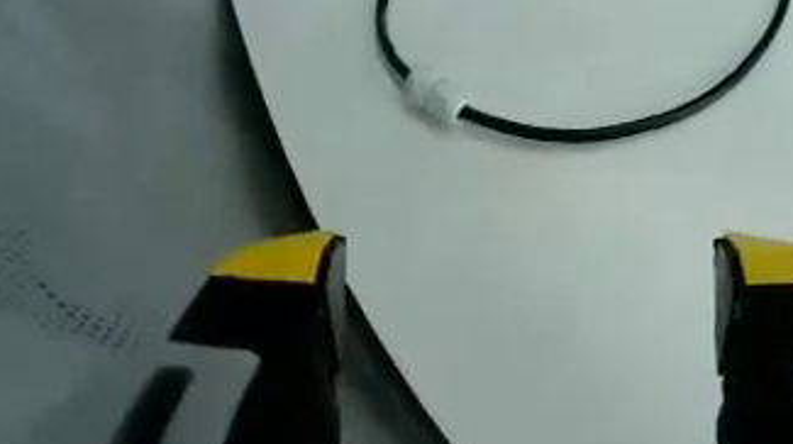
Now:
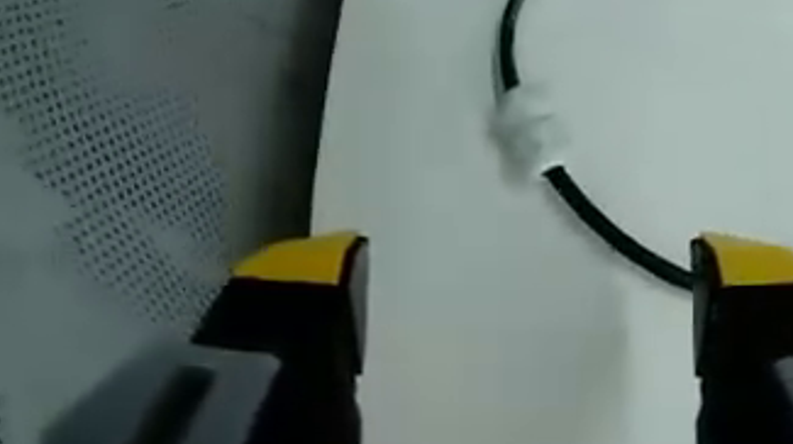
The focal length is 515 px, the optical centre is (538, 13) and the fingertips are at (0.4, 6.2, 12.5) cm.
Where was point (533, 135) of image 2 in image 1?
[438, 96]
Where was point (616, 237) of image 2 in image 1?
[527, 129]
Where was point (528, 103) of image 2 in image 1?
[424, 77]
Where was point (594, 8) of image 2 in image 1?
out of view
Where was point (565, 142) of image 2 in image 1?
[461, 88]
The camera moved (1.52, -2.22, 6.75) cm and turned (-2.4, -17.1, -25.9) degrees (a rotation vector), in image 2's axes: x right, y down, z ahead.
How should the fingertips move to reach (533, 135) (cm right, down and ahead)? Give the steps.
Match in image 1: (438, 96)
Lens distortion: small
Corrected for the turn = (438, 96) rotated by (2.4, 17.1, 25.9) degrees = (567, 56)
Disparity in y = 56 − 135 = -79 px
Pixels from centre = 56 − 13 = 43 px
Depth = (focal length × move down − pixels from centre × move ahead) / disparity = (515 × (-2.22) − 43 × 6.75) / (-79) = (-1143.3 − 290.25) / (-79) = -1433.55 / (-79) = 18.1 cm
Right of the camera = (x − centre x) × depth / focal length = (533 − 538) × 18.1 / 515 = -0.2 cm
Down from the camera = (y − centre y) × depth / focal length = (135 − 13) × 18.1 / 515 = 4.3 cm
Offset = (right, down, depth) − fingertips = (-0.2, 4.3, 18.1) − (0.4, 6.2, 12.5) = (-0.6, -1.9, 5.6) cm
Is that point where the fingertips would close? no
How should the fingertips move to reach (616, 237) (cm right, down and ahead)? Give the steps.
Match in image 1: (527, 129)
Lens distortion: too large to triangulate
Depth ≈ 15.6 cm
Right of the camera ≈ 2.5 cm
Down from the camera ≈ 7.4 cm
Offset = (right, down, depth) − fingertips = (2.5, 7.4, 15.6) − (0.4, 6.2, 12.5) = (2.1, 1.2, 3.1) cm
Is that point where the fingertips would close? no
